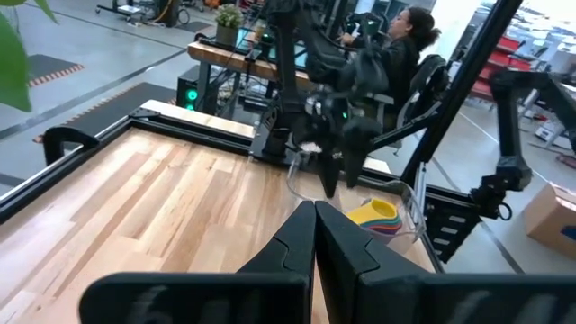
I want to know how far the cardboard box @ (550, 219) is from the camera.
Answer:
roughly 2.495 m
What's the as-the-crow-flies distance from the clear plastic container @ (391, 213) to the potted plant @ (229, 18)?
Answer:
roughly 1.659 m
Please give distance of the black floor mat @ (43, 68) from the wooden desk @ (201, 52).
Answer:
roughly 2.272 m
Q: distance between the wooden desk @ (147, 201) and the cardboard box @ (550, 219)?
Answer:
roughly 3.216 m
